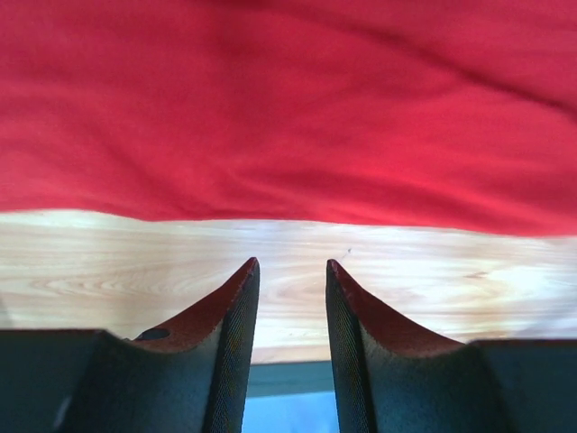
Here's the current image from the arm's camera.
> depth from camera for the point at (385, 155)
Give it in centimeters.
20.0 centimeters.
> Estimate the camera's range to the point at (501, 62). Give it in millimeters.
165 millimeters.
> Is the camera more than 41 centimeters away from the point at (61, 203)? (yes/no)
No.
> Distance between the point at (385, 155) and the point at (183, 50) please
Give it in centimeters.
11.8 centimeters.
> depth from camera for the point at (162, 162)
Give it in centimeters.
18.0 centimeters.
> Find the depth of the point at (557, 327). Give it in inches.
20.2 inches.
